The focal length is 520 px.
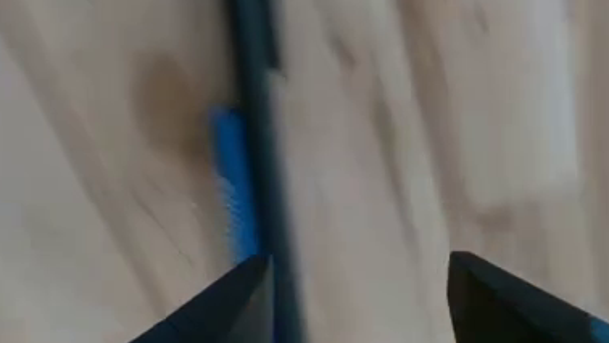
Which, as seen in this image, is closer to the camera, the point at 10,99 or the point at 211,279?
the point at 10,99

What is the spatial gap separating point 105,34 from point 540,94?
11.8 centimetres

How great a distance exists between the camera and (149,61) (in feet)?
0.447

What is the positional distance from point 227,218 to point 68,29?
6.4 cm

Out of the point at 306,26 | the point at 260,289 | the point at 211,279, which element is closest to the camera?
the point at 260,289

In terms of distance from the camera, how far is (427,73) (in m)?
0.142

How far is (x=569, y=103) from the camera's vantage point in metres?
0.148

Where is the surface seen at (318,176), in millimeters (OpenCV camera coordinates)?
(4, 1, 150)

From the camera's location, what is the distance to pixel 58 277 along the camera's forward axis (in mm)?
155

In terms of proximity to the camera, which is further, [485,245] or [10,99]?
[485,245]

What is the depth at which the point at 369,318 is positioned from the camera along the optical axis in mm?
167

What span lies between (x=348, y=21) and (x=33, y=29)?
79mm

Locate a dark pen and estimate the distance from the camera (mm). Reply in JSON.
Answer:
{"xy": [252, 105], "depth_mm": 137}

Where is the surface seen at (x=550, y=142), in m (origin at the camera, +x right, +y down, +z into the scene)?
(0.072, -0.009, 0.151)

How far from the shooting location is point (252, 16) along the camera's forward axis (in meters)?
0.128

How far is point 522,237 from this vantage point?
161mm

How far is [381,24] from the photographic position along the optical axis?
0.137 metres

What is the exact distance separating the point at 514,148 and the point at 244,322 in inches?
4.21
